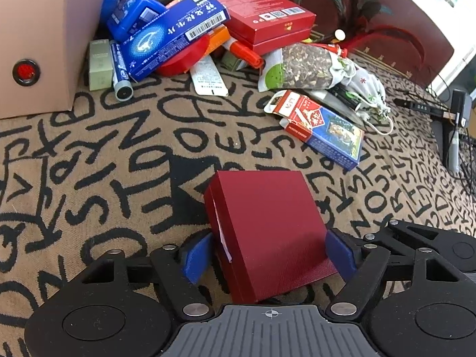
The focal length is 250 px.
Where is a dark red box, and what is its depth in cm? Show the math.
Location: (270, 230)
Edges: (245, 170), (289, 291)
Size in pixels = sqrt((289 - 245)^2 + (291 - 170)^2) = 129 px
Actual size: about 7.5 cm
Depth = focal length * actual size / size in pixels = 250 * 7.5 / 129 = 14.5 cm
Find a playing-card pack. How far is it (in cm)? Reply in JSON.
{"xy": [327, 133], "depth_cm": 27.0}
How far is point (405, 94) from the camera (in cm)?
60.1
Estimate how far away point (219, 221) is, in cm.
13.8
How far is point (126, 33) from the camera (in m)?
0.207
